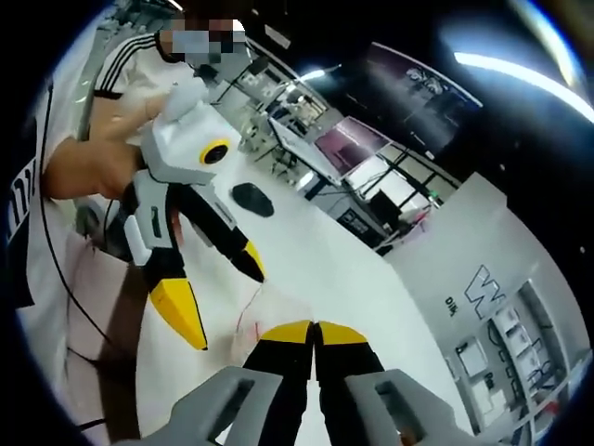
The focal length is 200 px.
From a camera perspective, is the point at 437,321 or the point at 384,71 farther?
the point at 437,321

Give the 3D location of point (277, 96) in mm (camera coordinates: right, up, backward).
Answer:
(-861, 3581, -4229)

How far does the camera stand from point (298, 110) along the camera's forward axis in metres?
4.48

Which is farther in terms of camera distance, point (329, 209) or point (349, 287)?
point (329, 209)

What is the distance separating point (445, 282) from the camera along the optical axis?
219.8 centimetres

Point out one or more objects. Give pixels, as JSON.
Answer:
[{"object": "person", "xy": [83, 167]}, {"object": "bag", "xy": [263, 305]}]

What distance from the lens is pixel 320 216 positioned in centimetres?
71.8

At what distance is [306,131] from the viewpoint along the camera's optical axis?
4684mm

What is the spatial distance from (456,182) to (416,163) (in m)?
1.14

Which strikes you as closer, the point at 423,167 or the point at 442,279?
the point at 442,279

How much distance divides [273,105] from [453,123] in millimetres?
5009

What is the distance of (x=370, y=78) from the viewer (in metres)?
0.59

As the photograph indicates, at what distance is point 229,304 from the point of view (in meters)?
0.20

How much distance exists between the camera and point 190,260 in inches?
7.87

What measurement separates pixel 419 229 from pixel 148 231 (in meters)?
2.99

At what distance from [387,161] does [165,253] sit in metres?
5.17

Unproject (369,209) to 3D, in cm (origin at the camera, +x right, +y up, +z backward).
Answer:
(87.4, 32.0, -274.0)

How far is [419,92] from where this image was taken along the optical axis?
50.2cm
